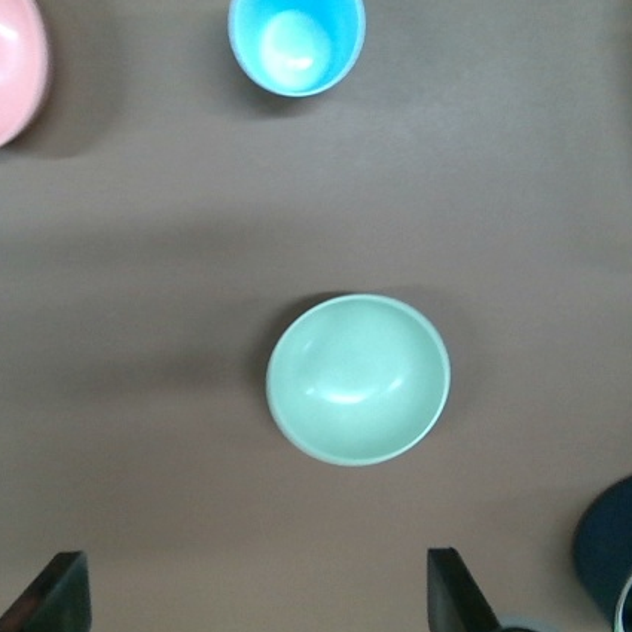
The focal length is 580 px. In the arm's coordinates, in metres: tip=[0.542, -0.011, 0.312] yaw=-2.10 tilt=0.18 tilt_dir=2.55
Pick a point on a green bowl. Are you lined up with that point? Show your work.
Green bowl: pixel (360, 379)
Where the gripper would land: (284, 305)
Error right in the picture ≈ 0.061 m
Error up in the picture ≈ -0.061 m
Picture right, in the arm's axes = (cos(yaw), sin(yaw)) = (cos(-2.10), sin(-2.10)) = (-0.505, -0.863)
Picture up, in the arm's axes = (-sin(yaw), cos(yaw)) = (0.863, -0.505)
Move = error right × picture right + error up × picture up = 0.061 × (-0.505, -0.863) + (-0.061) × (0.863, -0.505) = (-0.083, -0.022) m
Target = tip + move = (0.542, -0.011) + (-0.083, -0.022) = (0.459, -0.033) m
Length of the move = √((-0.083)² + (-0.022)²) = 0.086 m
Lined up (within 0.02 m)? 0.086 ≥ 0.02, so no
